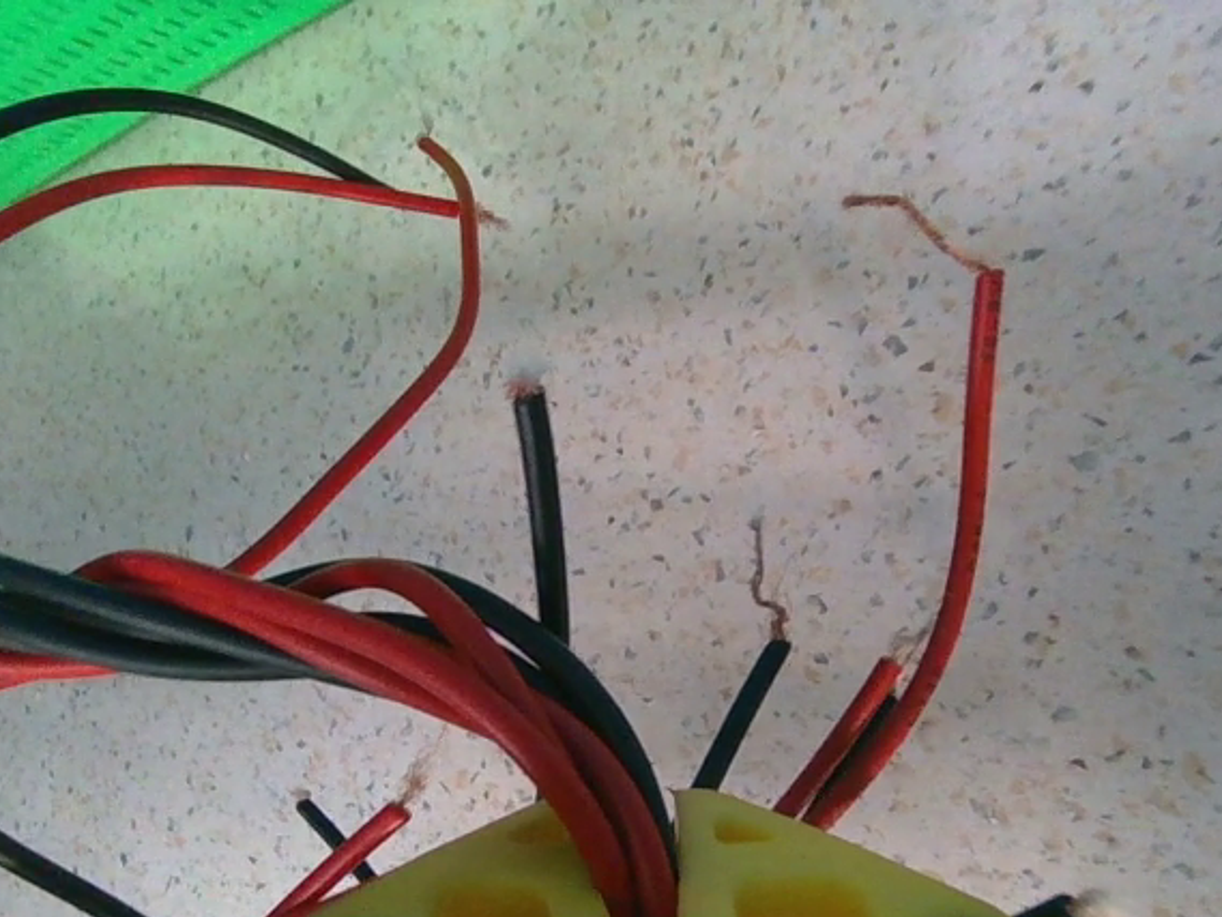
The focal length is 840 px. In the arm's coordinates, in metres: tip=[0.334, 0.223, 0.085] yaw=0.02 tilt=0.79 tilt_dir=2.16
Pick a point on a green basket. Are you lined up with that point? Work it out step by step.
Green basket: pixel (13, 48)
Where the gripper would land if lowered vertically: (836, 771)
Gap right in the image ≈ -0.214 m
Gap up in the image ≈ 0.197 m
Image right, in the arm's axes = (cos(yaw), sin(yaw)) = (cos(0.02), sin(0.02)) = (1.000, 0.020)
Image up, in the arm's axes = (-sin(yaw), cos(yaw)) = (-0.020, 1.000)
Move = gap right · image right + gap up · image up = -0.214 · (1.000, 0.020) + 0.197 · (-0.020, 1.000) = (-0.218, 0.193) m
Goal = tip + move = (0.334, 0.223) + (-0.218, 0.193) = (0.116, 0.416) m
Distance to move = √((-0.218)² + 0.193²) = 0.291 m
Lined up (within 0.02 m)? 0.291 ≥ 0.02, so no
